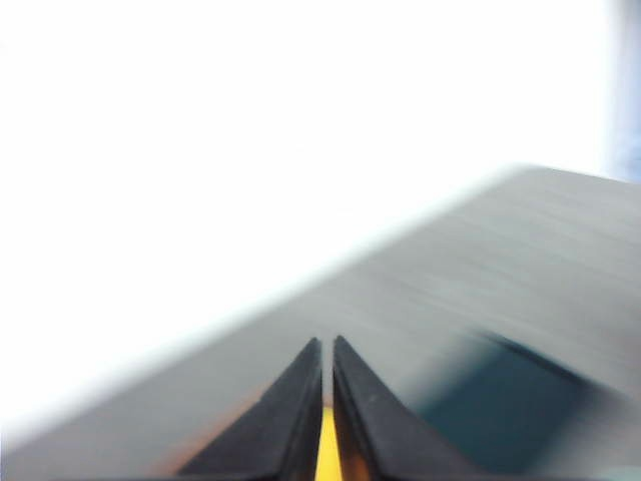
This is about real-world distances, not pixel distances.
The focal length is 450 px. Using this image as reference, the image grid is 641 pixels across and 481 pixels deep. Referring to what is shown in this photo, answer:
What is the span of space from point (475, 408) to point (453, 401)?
0.090 feet

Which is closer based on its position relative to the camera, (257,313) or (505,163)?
(257,313)

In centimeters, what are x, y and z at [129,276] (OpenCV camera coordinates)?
(-29.2, 5.1, 67.3)

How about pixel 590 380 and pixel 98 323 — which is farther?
pixel 98 323

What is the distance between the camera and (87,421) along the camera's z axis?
25.67 inches

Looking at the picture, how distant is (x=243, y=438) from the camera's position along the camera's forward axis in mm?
76

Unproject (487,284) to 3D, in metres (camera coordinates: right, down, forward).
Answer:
(0.269, 0.073, 0.772)

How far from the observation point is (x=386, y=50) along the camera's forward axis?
32.46 inches

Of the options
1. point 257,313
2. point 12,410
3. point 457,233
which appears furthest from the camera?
point 457,233

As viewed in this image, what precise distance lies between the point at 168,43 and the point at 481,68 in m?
0.66

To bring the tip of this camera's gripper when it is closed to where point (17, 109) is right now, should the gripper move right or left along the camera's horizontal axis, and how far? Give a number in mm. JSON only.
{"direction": "left", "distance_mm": 363}

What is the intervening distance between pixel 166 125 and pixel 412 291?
472 millimetres

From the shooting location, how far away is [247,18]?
26.10 inches

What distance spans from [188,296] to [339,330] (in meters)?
0.25

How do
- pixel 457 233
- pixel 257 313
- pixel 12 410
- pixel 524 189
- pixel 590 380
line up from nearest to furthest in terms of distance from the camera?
pixel 590 380
pixel 12 410
pixel 257 313
pixel 457 233
pixel 524 189

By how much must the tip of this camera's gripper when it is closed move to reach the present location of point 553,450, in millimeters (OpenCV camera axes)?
(244, 198, 374)

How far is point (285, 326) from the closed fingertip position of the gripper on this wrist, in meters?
0.65

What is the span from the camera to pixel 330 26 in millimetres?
745

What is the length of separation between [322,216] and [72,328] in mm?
444

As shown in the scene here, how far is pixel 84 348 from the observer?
2.172 ft

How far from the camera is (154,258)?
0.69 metres

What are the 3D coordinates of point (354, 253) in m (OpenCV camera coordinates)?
(0.053, 0.024, 0.930)

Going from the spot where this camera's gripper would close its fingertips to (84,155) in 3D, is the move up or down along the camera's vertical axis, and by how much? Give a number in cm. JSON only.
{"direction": "up", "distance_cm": 14.0}

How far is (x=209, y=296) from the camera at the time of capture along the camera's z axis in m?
0.77

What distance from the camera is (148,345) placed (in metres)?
0.72

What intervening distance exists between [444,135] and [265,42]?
455mm

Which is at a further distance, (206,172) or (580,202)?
(580,202)
